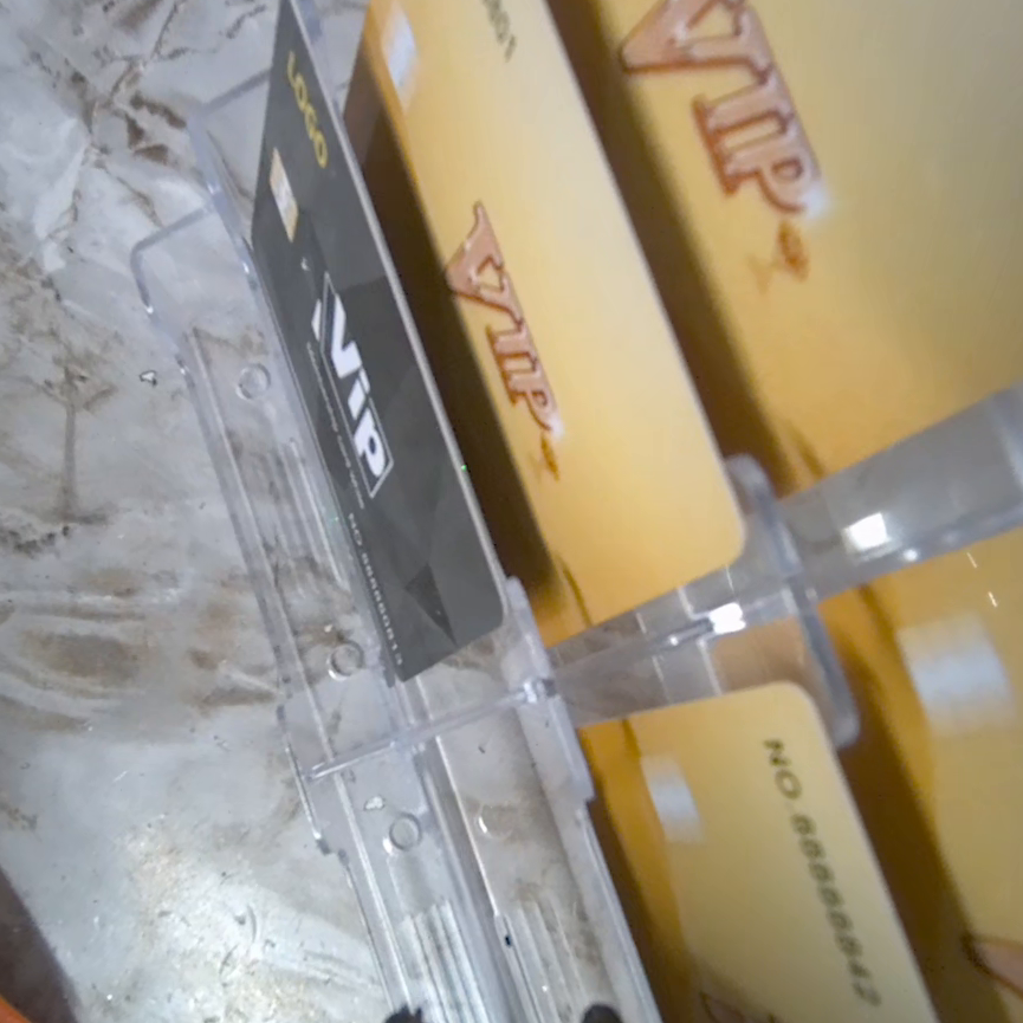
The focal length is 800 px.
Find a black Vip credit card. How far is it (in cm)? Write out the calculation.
Location: (427, 574)
Edge pixels: (266, 115), (451, 652)
Size in pixels = √((451 − 266)² + (652 − 115)²) = 568 px
Real size ≈ 8.4 cm
Depth = focal length × real size ÷ size in pixels = 800 × 8.4 ÷ 568 = 11.8 cm
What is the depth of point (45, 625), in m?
0.18
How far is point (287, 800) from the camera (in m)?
0.17
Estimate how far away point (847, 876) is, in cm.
7.4
